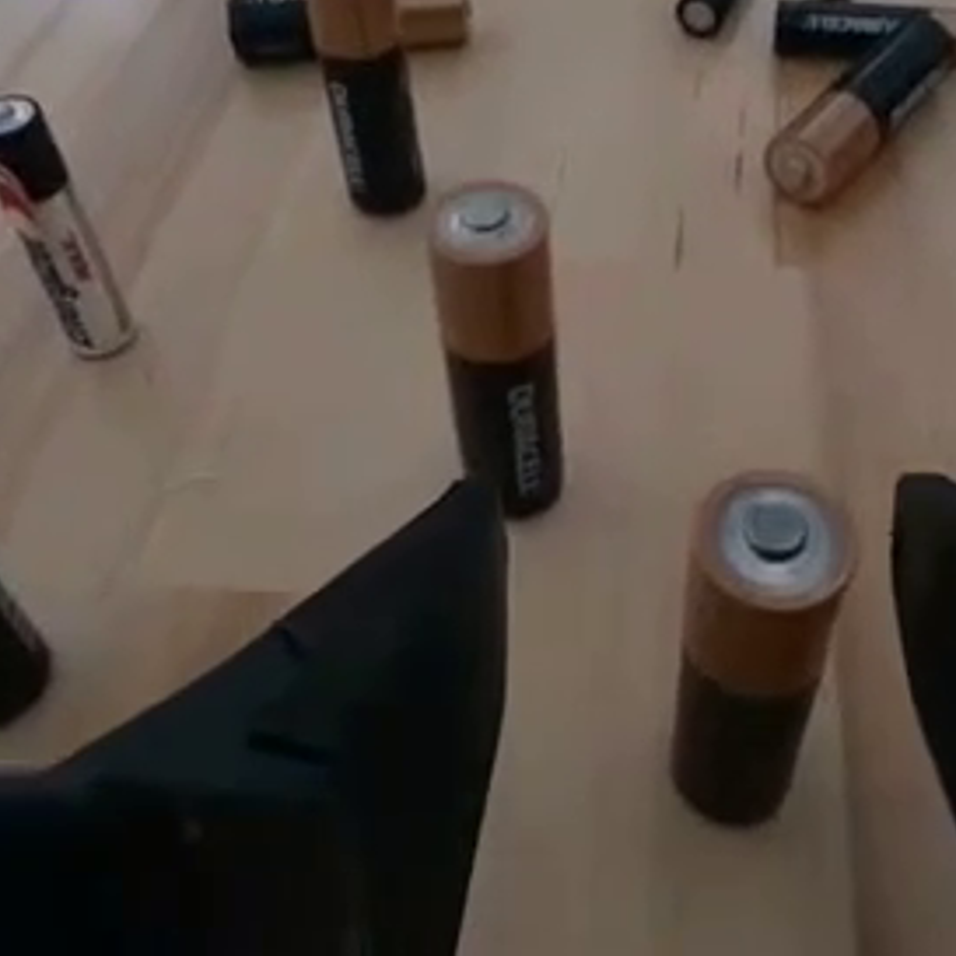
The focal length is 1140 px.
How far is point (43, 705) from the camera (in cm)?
13.9
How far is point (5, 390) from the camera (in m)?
0.17
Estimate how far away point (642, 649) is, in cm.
14.1
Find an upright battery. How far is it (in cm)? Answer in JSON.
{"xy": [758, 642], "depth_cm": 9.6}
